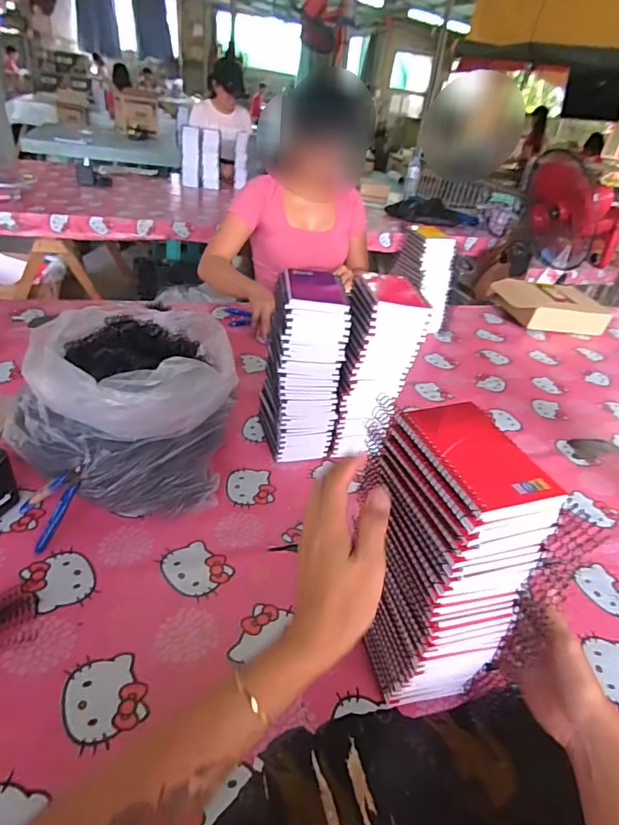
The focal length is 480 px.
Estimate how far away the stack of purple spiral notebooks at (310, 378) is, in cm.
76.2
